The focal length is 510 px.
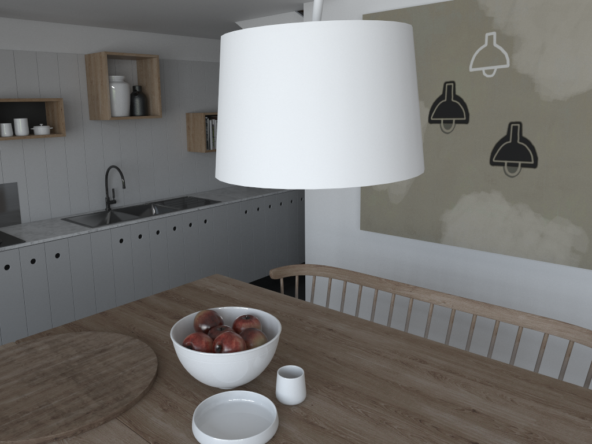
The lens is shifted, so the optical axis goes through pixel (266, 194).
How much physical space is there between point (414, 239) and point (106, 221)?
2341 millimetres

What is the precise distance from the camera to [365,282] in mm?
2187

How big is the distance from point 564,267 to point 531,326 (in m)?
0.78

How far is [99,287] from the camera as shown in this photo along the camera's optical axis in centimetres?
348

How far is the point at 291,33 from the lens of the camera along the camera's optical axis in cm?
89

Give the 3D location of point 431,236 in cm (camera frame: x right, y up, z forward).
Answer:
(88, -22, 272)

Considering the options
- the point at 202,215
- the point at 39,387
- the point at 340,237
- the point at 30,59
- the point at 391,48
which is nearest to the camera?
the point at 391,48

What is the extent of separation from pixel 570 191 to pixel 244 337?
1.67 m

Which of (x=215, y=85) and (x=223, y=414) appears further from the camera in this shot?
(x=215, y=85)

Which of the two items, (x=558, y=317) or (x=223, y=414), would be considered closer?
(x=223, y=414)

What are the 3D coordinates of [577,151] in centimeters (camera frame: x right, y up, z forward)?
(134, 19, 220)

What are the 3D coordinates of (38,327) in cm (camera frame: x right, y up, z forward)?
(-142, -83, 320)

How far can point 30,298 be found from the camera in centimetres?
314

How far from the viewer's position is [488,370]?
1.51 metres

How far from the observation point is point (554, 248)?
2.32m

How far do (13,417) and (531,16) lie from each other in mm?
2445

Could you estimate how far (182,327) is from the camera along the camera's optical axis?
1518 mm

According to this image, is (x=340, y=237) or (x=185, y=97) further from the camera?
(x=185, y=97)

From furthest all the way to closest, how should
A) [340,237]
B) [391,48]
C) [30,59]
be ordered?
1. [30,59]
2. [340,237]
3. [391,48]

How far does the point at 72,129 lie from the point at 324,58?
3.32m

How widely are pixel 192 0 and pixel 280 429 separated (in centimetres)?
249

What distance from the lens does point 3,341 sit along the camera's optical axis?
3.05 meters

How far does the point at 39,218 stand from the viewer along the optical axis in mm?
3697
